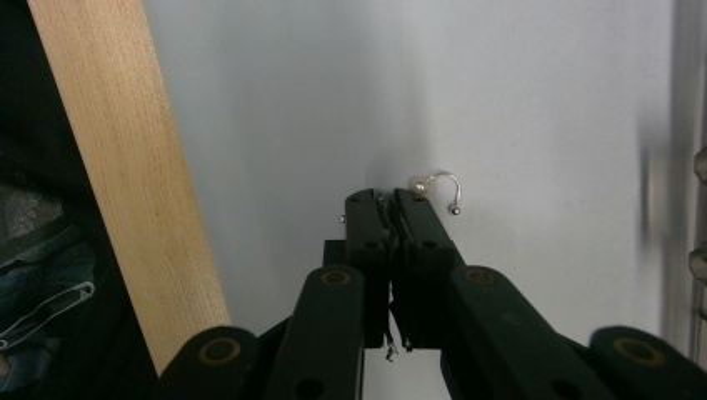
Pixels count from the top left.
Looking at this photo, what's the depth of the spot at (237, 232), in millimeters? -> 115 mm from the camera.
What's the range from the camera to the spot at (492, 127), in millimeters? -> I'd say 98 mm.
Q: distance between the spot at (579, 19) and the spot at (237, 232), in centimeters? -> 11.1 cm or so.
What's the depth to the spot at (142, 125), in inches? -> I'd estimate 5.0 in.
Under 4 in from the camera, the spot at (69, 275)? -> Nope
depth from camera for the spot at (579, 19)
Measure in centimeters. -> Roughly 9.0 cm from the viewpoint.
